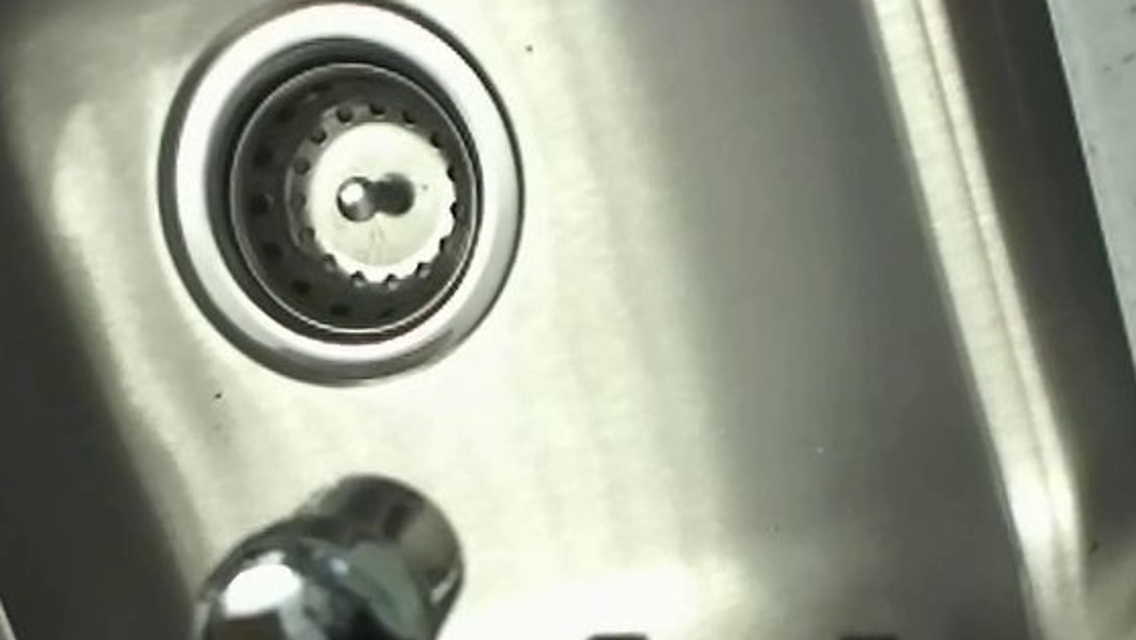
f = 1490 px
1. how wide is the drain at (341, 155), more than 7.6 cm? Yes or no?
yes
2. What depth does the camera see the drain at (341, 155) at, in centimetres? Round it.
47 cm
